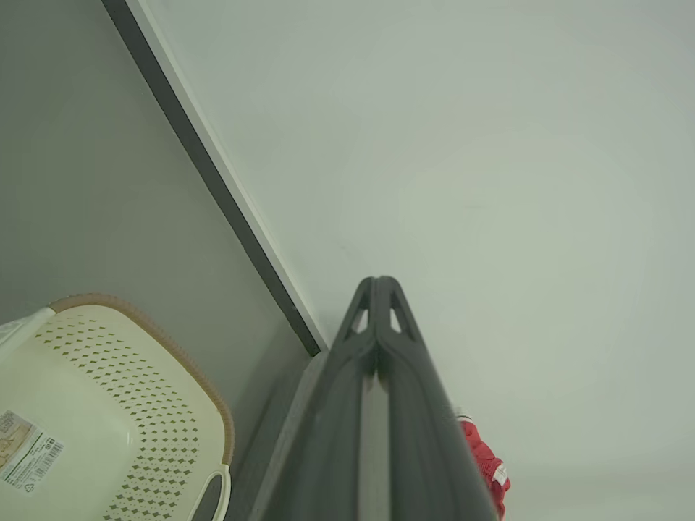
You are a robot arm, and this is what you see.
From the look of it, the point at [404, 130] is 57.2 centimeters from the camera.
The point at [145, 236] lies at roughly 58.4 centimeters from the camera.
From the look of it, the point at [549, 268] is 65.5 centimeters from the camera.
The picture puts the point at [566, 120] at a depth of 51.3 centimeters.
